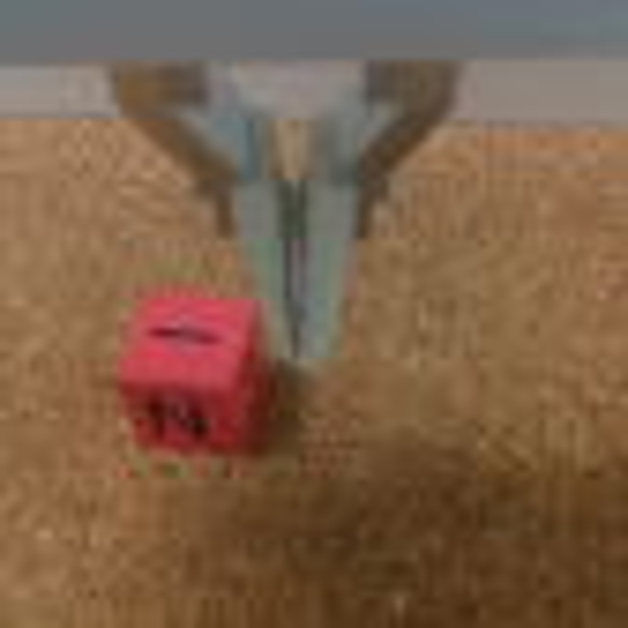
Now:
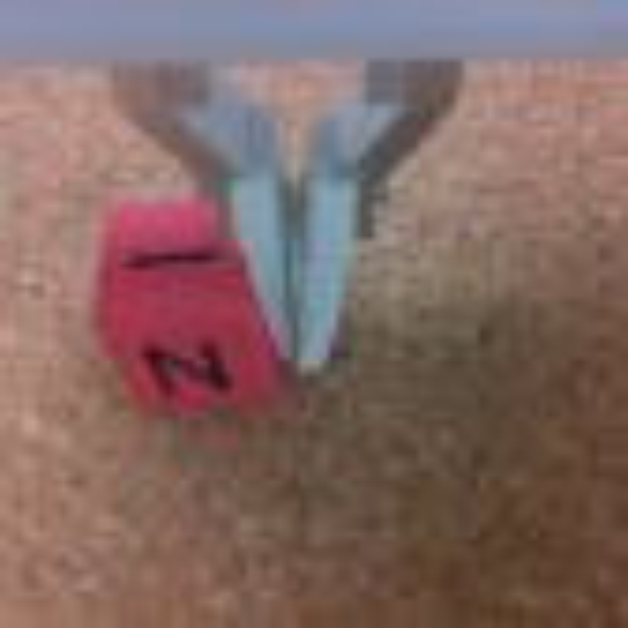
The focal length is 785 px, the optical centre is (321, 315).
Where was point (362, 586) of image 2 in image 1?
[130, 570]
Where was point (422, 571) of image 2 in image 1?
[175, 555]
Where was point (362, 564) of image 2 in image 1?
[132, 554]
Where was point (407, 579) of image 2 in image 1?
[164, 562]
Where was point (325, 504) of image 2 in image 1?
[108, 515]
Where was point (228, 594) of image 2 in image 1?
[28, 585]
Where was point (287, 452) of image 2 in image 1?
[83, 480]
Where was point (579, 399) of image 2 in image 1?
[300, 427]
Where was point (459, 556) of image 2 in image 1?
[203, 543]
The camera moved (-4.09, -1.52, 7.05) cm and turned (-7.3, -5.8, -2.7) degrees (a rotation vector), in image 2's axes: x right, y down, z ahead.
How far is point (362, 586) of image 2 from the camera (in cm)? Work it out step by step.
Same point in image 1: (130, 570)
Lens distortion: small
With the camera's turn undone = (130, 570) rotated by (7.3, 5.8, 2.7) degrees = (208, 453)
Disparity in x = 208 − 362 = -154 px
Pixels from centre = 208 − 321 = -113 px
Depth = (focal length × move right − pixels from centre × move ahead) / disparity = (785 × (-4.09) − (-113) × 7.05) / (-154) = (-3210.65 − (-796.65)) / (-154) = -2414 / (-154) = 15.7 cm
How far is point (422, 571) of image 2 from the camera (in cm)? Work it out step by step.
Same point in image 1: (175, 555)
Lens distortion: small
With the camera's turn undone = (175, 555) rotated by (7.3, 5.8, 2.7) degrees = (251, 442)
Disparity in x = 251 − 422 = -171 px
Pixels from centre = 251 − 321 = -70 px
Depth = (focal length × move right − pixels from centre × move ahead) / disparity = (785 × (-4.09) − (-70) × 7.05) / (-171) = (-3210.65 − (-493.5)) / (-171) = -2717.15 / (-171) = 15.9 cm
